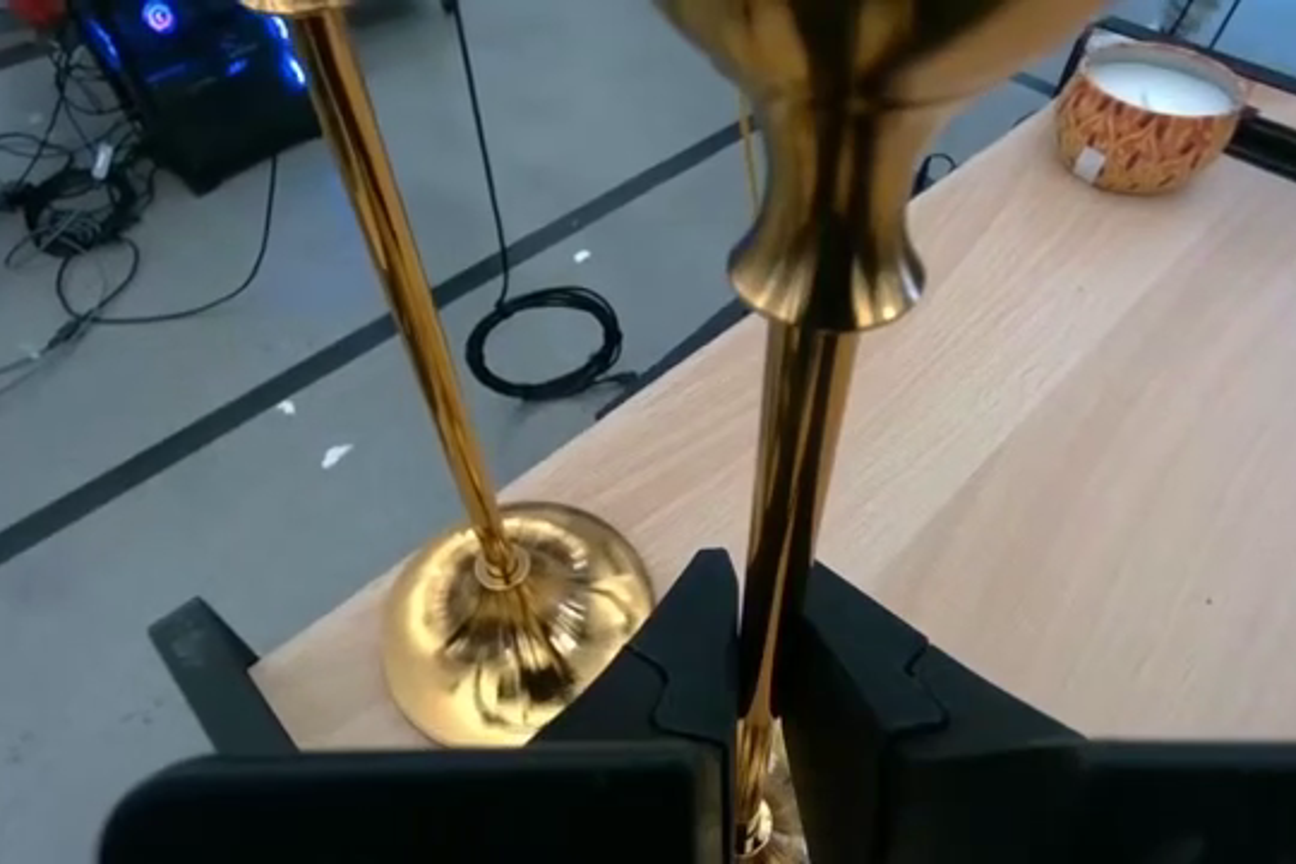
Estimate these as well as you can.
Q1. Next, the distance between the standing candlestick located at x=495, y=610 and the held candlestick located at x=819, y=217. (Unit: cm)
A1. roughly 14.6 centimetres

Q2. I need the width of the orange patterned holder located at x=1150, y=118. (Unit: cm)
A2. Probably around 6.0 centimetres.

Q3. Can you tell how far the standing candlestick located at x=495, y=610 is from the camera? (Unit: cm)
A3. I'd say 17.6 centimetres.

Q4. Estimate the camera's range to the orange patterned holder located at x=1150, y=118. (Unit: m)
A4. The camera is 0.279 metres from the orange patterned holder located at x=1150, y=118.

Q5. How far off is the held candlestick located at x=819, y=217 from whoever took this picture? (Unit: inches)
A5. About 1.9 inches.

